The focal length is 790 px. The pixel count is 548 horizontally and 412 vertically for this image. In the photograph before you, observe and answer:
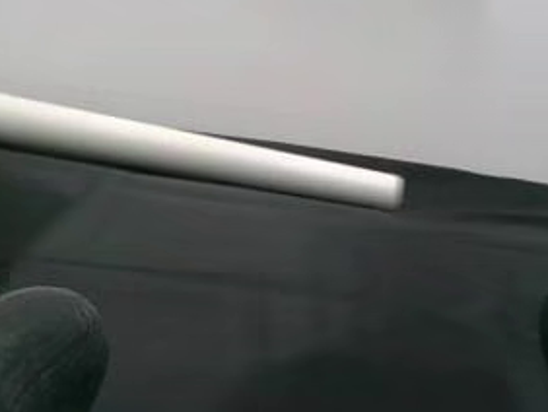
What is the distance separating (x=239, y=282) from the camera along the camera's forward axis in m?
0.370

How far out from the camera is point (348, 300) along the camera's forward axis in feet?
1.207

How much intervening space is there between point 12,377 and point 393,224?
1.423 feet

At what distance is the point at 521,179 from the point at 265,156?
210mm

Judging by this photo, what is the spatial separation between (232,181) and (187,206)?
1.73 inches

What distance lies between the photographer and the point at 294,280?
383 millimetres

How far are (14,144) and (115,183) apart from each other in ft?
0.250

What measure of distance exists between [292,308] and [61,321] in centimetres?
26.4

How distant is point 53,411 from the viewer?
0.265 feet

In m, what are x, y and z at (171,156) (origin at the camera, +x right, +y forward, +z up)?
(-0.067, 0.516, 0.033)

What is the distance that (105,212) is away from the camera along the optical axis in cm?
44.5

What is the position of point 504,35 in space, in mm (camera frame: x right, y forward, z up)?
(178, 615, 132)

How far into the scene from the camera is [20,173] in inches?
19.53

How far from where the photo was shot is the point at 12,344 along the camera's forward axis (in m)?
0.079

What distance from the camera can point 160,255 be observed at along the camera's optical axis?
1.276 feet

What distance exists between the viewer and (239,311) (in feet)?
1.103

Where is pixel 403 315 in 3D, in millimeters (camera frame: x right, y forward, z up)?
(59, 358, -50)
